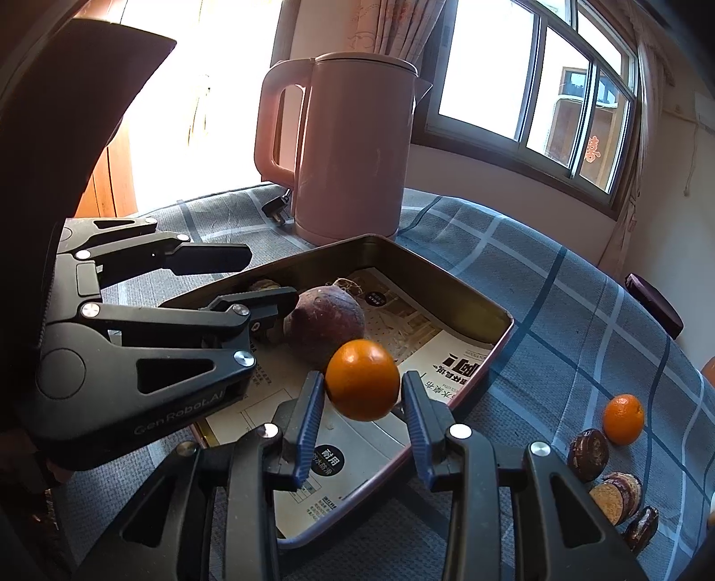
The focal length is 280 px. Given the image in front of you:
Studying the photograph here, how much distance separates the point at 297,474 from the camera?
67mm

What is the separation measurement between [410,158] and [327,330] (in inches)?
41.13

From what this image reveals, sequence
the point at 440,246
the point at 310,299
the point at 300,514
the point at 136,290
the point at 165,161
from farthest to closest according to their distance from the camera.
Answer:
1. the point at 165,161
2. the point at 440,246
3. the point at 136,290
4. the point at 310,299
5. the point at 300,514

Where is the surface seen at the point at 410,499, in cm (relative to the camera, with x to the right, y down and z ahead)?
(2.7, 10.2, 11.8)

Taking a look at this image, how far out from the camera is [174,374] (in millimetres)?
66

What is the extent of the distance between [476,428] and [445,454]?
0.106 metres

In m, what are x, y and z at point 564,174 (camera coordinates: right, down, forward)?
(1.246, -0.816, 1.178)

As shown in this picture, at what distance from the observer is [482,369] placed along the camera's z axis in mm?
144

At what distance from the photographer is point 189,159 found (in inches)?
35.99

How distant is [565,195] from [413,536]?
1.765 meters

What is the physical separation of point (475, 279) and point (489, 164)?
41.21 inches

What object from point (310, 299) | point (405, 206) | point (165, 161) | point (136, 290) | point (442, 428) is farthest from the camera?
point (165, 161)

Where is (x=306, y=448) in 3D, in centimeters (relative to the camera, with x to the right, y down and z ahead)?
(-1.7, 4.5, 7.9)

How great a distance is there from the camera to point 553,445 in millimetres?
144

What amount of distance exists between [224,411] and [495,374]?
0.196m

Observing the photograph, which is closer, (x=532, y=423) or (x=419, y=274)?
(x=532, y=423)

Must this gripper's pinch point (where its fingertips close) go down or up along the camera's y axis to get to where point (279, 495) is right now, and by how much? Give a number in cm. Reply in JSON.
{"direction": "down", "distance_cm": 5.7}

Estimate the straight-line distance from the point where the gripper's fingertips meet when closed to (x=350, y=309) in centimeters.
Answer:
4.7

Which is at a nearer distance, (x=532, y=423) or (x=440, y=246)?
(x=532, y=423)

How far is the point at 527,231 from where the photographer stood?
12.71 inches

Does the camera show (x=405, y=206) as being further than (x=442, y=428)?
Yes

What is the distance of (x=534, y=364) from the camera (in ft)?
0.678

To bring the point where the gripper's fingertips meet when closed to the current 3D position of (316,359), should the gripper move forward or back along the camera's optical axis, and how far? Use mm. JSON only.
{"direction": "forward", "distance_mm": 33}

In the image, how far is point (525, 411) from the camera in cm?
16.8

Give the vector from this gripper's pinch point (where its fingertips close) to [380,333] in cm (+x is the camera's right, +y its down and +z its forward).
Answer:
(1.4, -1.7, 8.3)

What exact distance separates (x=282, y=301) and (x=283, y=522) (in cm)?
11.3

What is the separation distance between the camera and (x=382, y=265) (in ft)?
0.851
